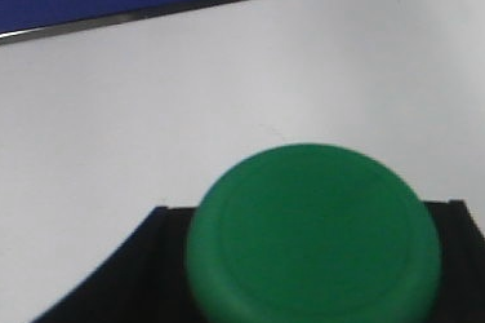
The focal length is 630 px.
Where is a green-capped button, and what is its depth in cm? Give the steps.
Position in the image: (314, 256)
Endpoints: (186, 257), (439, 257)
Apparent size = 439 - 186 = 253 px
True size ≈ 3.5 cm
Depth = focal length × true size / apparent size = 630 × 3.5 / 253 = 8.7 cm
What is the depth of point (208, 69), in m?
0.387
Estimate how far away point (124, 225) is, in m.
0.324
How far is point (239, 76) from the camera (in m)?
0.384
